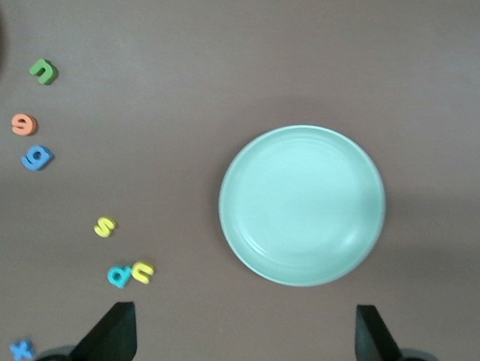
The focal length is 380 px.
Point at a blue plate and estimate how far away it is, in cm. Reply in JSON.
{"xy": [302, 195], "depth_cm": 47.2}
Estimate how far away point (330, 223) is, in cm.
47.7
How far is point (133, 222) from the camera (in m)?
0.48
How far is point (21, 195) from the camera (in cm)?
47.8
